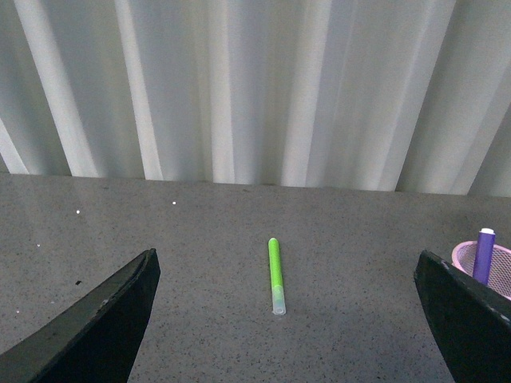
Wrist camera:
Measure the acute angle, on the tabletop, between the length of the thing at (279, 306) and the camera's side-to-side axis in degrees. 89 deg.
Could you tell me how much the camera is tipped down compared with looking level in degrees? 31 deg.
